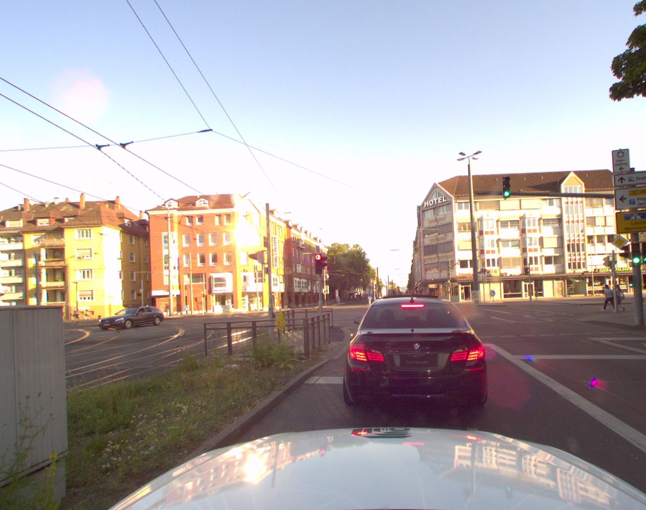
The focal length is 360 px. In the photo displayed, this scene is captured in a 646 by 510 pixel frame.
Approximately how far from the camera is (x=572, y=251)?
168 feet

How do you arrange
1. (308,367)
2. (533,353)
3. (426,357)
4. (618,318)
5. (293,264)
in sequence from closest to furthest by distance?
(426,357) < (308,367) < (533,353) < (618,318) < (293,264)

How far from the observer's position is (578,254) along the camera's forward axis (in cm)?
5104

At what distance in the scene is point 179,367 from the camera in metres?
8.26

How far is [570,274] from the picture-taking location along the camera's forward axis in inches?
1985

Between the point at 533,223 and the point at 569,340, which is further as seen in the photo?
the point at 533,223

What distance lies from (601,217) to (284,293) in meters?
57.1

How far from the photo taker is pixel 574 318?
16219 mm

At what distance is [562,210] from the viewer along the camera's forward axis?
2061 inches

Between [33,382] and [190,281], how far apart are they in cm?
6117

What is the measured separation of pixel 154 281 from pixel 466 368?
213 ft

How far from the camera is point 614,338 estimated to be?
9317 mm

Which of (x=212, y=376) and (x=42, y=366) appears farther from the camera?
(x=212, y=376)

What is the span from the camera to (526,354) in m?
7.60

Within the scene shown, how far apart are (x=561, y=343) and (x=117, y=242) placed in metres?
70.9

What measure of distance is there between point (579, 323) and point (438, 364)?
14.3 m

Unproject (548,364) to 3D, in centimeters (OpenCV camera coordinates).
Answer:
(450, 214, 639)

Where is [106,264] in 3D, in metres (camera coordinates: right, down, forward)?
(-34.18, 1.93, 64.12)

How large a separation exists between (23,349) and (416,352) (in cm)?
326

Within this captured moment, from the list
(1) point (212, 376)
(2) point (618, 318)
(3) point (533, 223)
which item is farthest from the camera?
(3) point (533, 223)

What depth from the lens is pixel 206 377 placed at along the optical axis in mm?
6655

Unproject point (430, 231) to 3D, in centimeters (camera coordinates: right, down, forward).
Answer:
(1839, -394, 5881)

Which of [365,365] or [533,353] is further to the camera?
[533,353]
